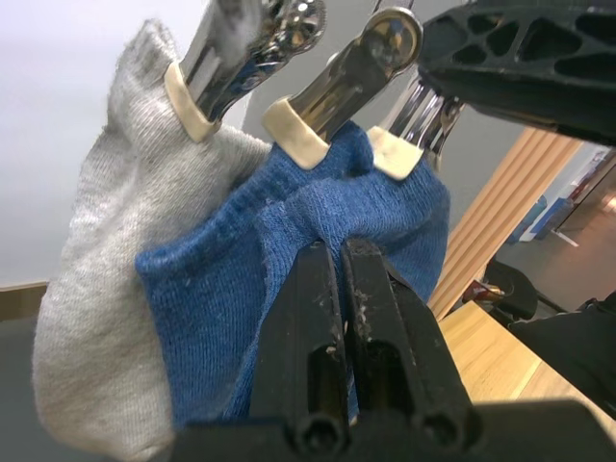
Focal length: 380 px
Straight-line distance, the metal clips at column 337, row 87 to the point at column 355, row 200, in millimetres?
Roughly 33 mm.

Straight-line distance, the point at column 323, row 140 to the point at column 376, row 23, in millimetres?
Roughly 34 mm.

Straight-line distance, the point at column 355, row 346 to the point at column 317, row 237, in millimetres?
Roughly 38 mm.

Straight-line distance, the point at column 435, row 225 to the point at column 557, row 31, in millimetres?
Roughly 60 mm.

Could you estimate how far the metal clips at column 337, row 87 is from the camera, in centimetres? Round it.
Roughly 11 cm.

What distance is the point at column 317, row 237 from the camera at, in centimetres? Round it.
Roughly 10 cm.

